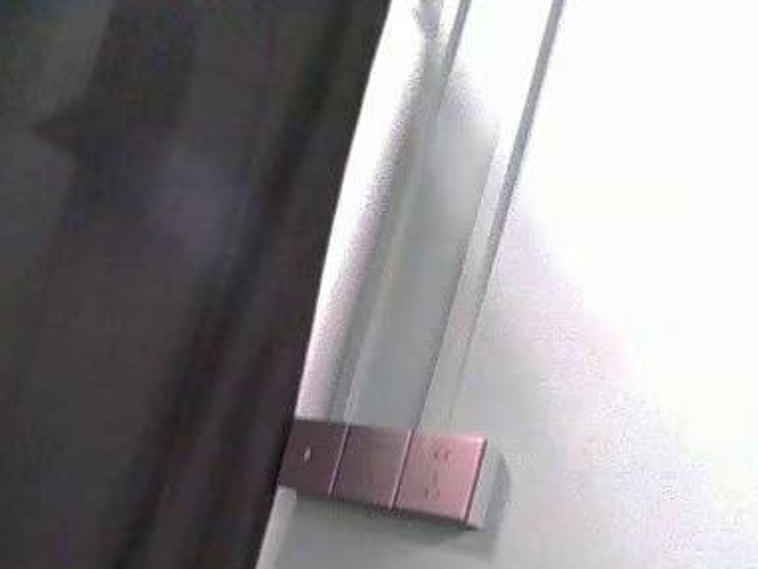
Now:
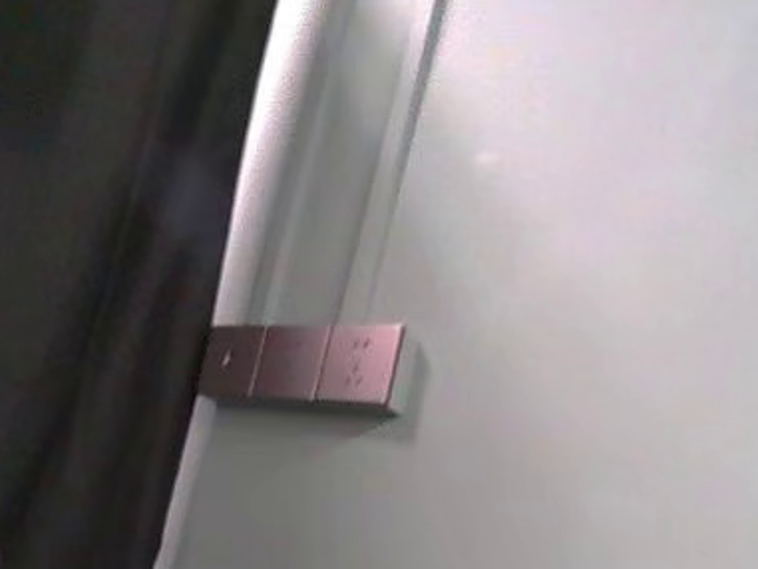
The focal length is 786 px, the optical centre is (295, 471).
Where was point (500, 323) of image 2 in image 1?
[584, 445]
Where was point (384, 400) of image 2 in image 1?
[463, 516]
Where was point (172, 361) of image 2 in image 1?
[253, 455]
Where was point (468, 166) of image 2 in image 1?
[557, 274]
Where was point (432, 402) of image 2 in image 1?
[511, 521]
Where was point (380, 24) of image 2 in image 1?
[472, 115]
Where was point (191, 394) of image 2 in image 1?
[273, 486]
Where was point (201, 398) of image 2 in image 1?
[282, 490]
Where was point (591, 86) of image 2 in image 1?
[691, 199]
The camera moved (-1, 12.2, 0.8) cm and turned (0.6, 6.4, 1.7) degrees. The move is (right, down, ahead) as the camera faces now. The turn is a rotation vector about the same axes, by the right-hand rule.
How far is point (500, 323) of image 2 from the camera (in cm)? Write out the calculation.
Same point in image 1: (584, 445)
Lens distortion: small
With the camera's turn undone = (584, 445) rotated by (-0.6, -6.4, -1.7) degrees = (487, 447)
Shift in y = 447 − 323 = 124 px
Pixels from centre = 447 − 471 = -24 px
Depth = (focal length × move down − pixels from centre × move ahead) / shift = (786 × 12.2 − (-24) × 0.8) / 124 = (9589.2 − (-19.2)) / 124 = 9608.4 / 124 = 77.5 cm
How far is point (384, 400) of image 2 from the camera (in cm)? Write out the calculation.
Same point in image 1: (463, 516)
Lens distortion: small
With the camera's turn undone = (463, 516) rotated by (-0.6, -6.4, -1.7) degrees = (374, 520)
Shift in y = 520 − 400 = 120 px
Pixels from centre = 520 − 471 = 49 px
Depth = (focal length × move down − pixels from centre × move ahead) / shift = (786 × 12.2 − 49 × 0.8) / 120 = (9589.2 − 39.2) / 120 = 9550 / 120 = 79.6 cm
